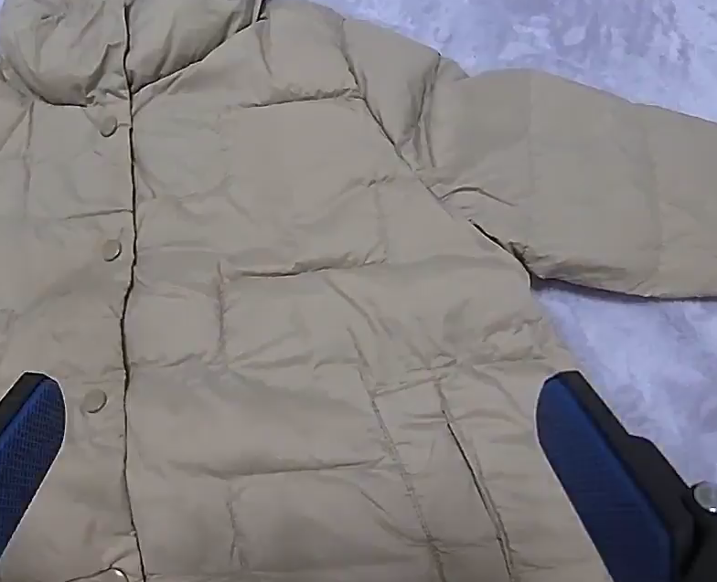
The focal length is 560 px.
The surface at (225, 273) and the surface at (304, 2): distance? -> approximately 22.3 cm
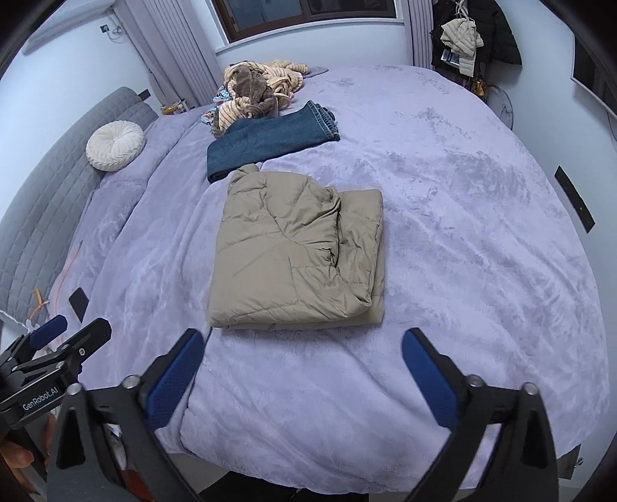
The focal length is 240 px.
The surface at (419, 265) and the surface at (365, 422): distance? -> approximately 28.4 cm
